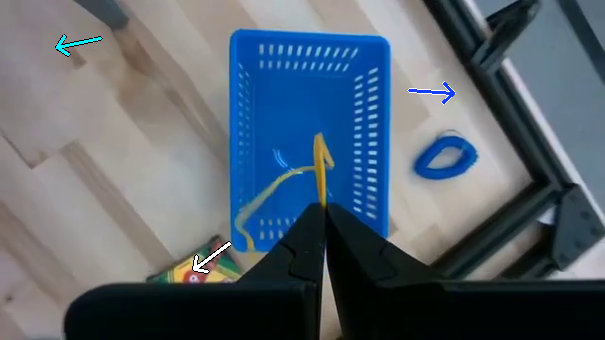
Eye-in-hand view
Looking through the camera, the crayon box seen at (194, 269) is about 257 mm away.
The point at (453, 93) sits 286 mm from the camera.
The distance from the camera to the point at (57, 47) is 245 mm.
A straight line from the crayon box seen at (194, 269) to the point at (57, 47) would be 211 mm long.
